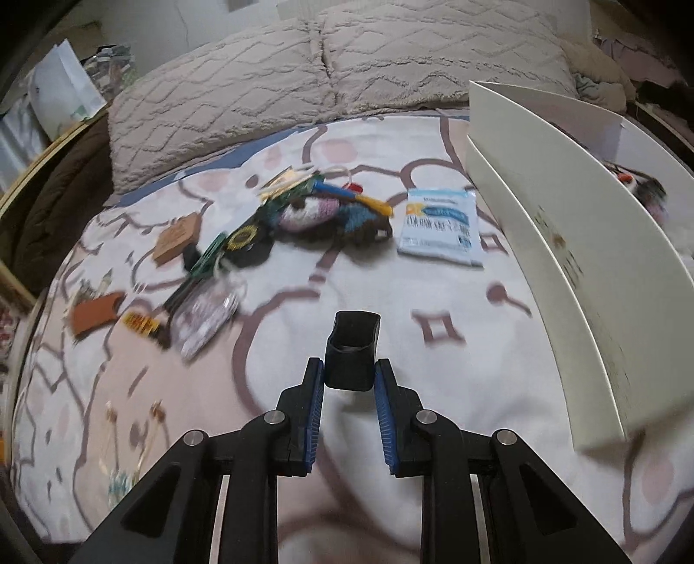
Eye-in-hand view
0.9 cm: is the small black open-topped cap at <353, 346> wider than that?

Yes

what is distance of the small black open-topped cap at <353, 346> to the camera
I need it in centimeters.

11.2 cm

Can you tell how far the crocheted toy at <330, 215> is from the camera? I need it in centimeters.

19.3 cm

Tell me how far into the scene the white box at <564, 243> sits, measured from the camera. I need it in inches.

4.8 in

